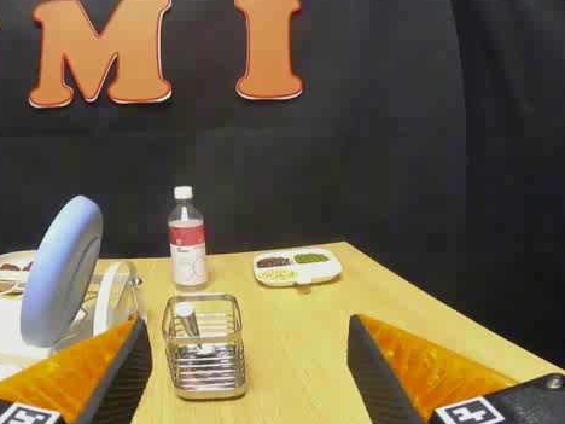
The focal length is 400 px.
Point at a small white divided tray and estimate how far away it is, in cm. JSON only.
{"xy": [322, 271], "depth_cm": 60.8}
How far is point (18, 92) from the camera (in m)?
0.82
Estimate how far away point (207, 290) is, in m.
0.60
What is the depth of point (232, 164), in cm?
86.1
